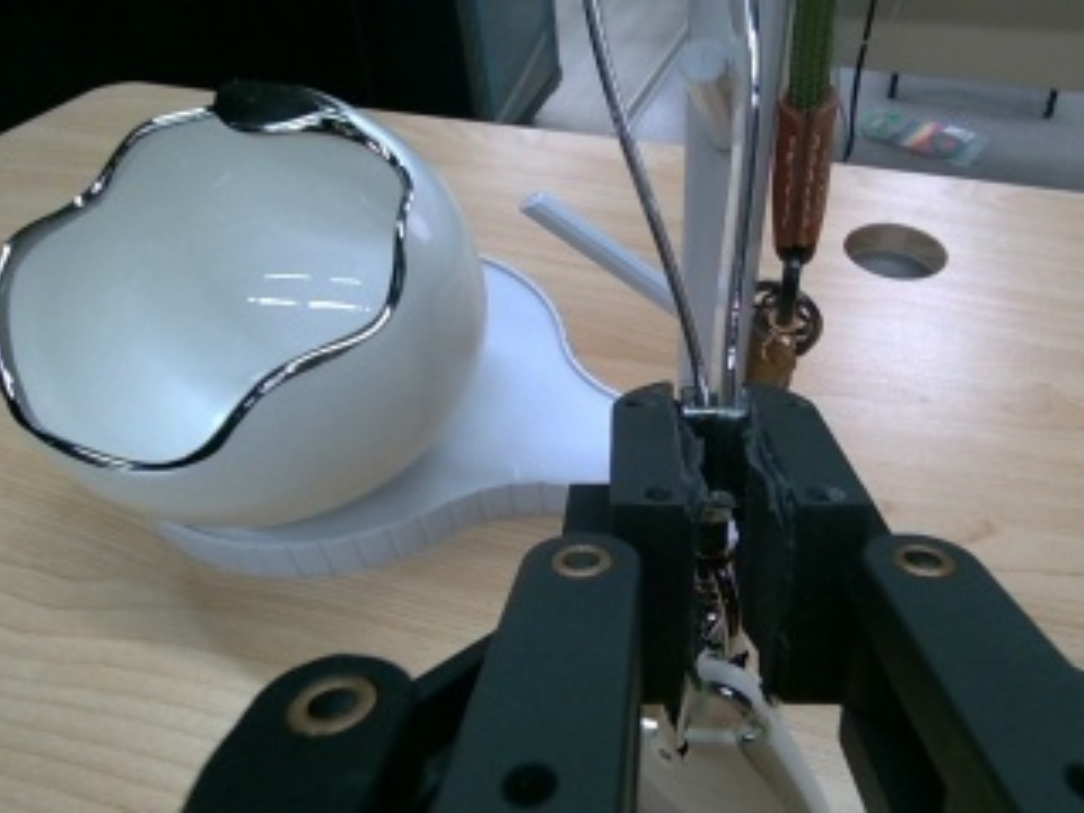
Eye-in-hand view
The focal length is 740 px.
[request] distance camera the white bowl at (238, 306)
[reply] 258 mm
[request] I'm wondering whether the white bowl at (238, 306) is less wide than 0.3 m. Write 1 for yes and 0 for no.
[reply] 1
